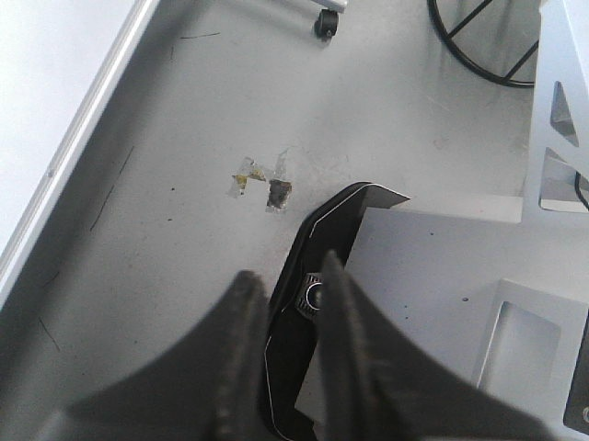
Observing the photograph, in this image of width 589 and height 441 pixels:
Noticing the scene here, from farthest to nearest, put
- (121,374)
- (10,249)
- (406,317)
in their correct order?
(121,374), (406,317), (10,249)

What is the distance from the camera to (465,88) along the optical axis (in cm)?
109.3

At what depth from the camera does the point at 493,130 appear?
1.085m

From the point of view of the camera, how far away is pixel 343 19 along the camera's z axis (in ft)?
3.545

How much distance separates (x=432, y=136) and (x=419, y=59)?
193 mm

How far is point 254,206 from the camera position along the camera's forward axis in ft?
3.224

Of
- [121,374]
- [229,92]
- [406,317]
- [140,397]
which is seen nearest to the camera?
[140,397]

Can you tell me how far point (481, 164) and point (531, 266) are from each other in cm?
66.3

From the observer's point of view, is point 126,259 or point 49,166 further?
point 126,259

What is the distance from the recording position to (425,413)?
62mm

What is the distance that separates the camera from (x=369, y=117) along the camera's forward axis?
3.447 ft

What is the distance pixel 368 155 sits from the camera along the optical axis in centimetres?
103.6

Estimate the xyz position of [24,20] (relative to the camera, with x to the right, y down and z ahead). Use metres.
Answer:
(-0.166, -0.110, 0.278)

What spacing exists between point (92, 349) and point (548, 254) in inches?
32.35

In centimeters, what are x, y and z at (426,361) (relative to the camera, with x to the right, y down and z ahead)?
(2.3, 2.8, 7.9)

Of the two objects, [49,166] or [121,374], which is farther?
[121,374]

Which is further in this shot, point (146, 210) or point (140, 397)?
point (146, 210)

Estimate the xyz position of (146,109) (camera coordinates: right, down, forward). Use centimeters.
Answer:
(-32.0, -19.5, 97.7)

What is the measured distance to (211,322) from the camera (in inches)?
3.72

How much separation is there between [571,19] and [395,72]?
31.00 inches

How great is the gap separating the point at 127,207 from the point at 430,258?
629mm

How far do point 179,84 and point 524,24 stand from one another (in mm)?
862

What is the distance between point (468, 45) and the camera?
3.639 ft
